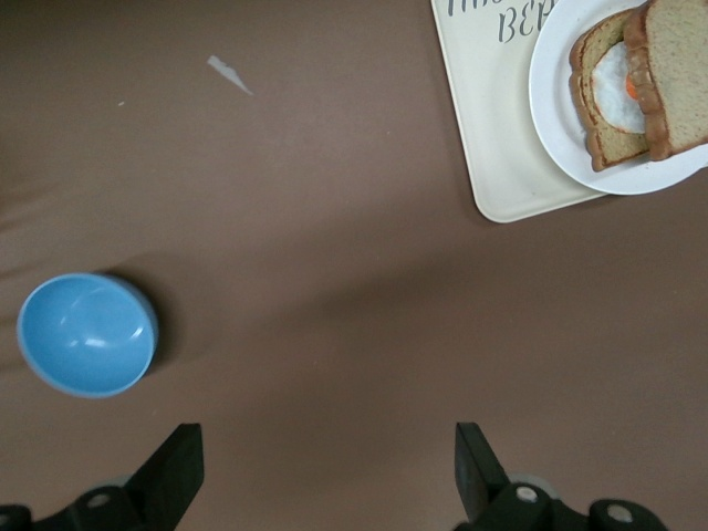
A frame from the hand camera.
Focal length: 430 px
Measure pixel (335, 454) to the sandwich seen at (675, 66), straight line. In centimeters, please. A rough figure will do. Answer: 54 centimetres
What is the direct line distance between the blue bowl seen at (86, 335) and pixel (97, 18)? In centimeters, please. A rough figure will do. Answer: 33 centimetres
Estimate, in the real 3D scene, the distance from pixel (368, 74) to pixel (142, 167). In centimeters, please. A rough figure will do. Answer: 26 centimetres
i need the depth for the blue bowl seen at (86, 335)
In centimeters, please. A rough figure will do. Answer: 47 centimetres
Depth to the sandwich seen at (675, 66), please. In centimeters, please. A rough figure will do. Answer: 39 centimetres
